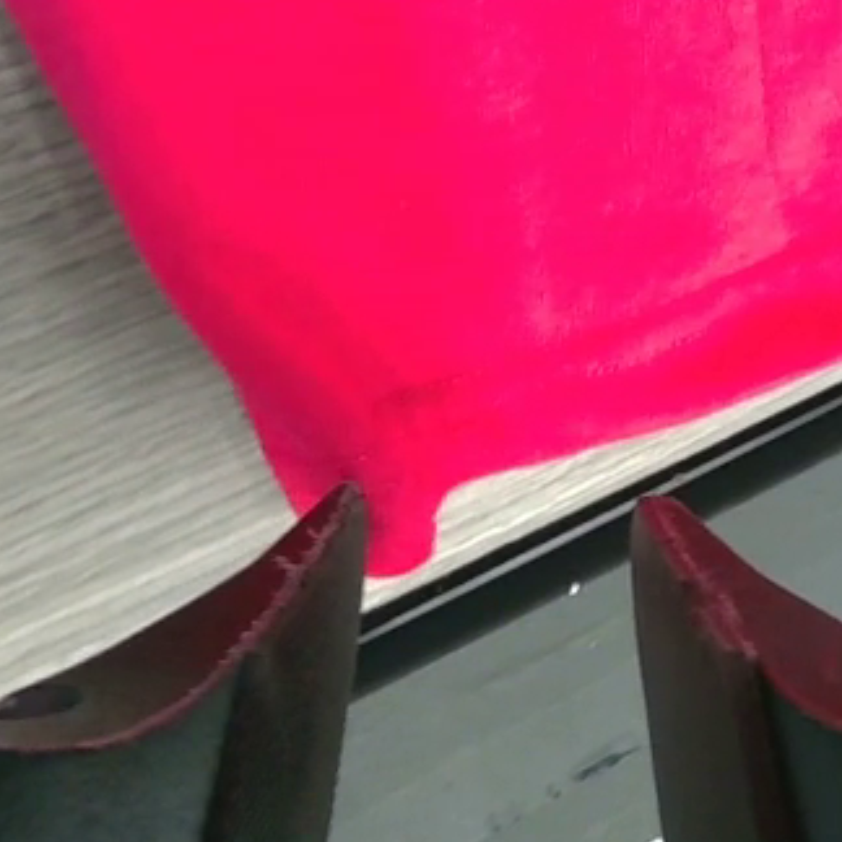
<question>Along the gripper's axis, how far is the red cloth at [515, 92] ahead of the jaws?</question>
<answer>0.043m</answer>
